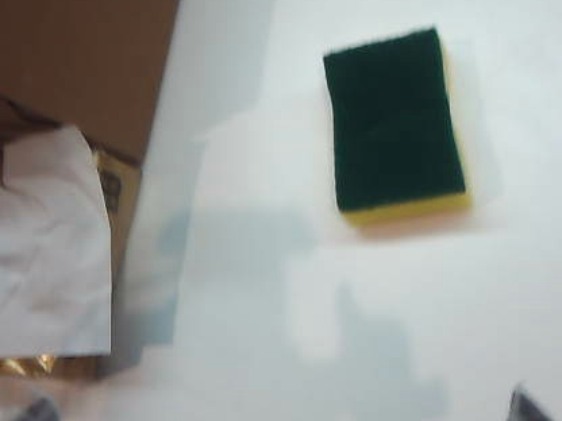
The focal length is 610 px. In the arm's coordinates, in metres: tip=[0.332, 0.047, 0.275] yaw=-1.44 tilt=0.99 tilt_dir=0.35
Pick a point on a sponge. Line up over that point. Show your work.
Sponge: at (396, 149)
Where the gripper would land: (477, 419)
Error right in the image ≈ -0.031 m
Error up in the image ≈ 0.134 m
Image right, in the arm's axes = (cos(yaw), sin(yaw)) = (cos(-1.44), sin(-1.44)) = (0.130, -0.991)
Image up, in the arm's axes = (-sin(yaw), cos(yaw)) = (0.991, 0.130)
Move = error right · image right + error up · image up = -0.031 · (0.130, -0.991) + 0.134 · (0.991, 0.130) = (0.129, 0.048) m
Goal = tip + move = (0.332, 0.047) + (0.129, 0.048) = (0.461, 0.095) m
Length of the move = √(0.129² + 0.048²) = 0.138 m
Already lined up (within 0.02 m)? 0.138 ≥ 0.02, so no
